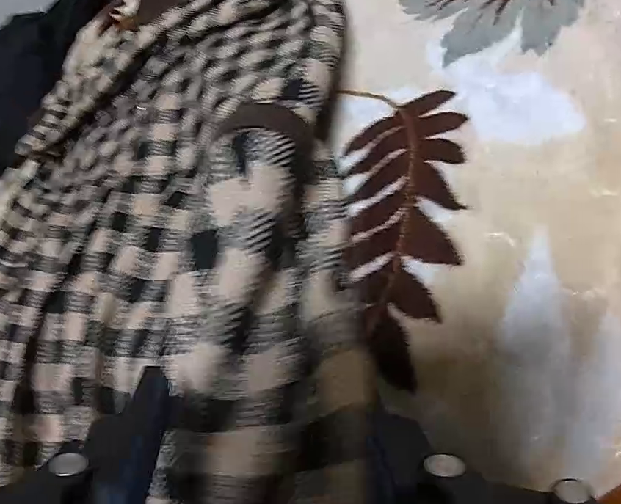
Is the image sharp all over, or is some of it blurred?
Some of it is blurred
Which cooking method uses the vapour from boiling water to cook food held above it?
Steaming
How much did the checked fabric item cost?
The photo gives no way to tell what it cost.
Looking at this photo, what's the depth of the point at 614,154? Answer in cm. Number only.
12.5
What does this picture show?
A black and beige checked cloth item lies on a pale surface decorated with leaf designs, with dark gripper parts at the bottom edge.
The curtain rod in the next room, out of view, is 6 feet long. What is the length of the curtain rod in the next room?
6 feet
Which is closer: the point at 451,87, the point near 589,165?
point near 589,165
